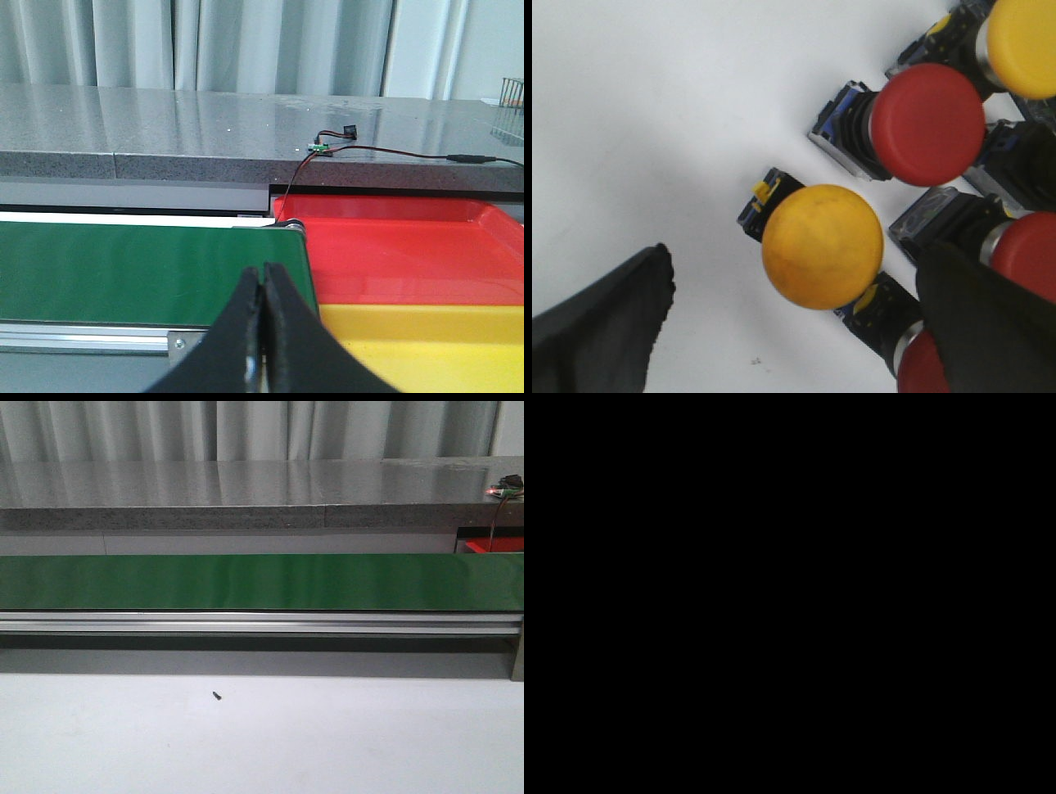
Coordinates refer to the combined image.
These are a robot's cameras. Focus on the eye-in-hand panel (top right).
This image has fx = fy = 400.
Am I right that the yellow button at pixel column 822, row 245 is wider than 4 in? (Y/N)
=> N
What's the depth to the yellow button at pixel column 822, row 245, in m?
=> Looks like 0.119 m.
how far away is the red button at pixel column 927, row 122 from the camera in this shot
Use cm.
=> Roughly 12.4 cm from the viewpoint.
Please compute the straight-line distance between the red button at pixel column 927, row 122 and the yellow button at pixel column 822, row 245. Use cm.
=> roughly 5.0 cm
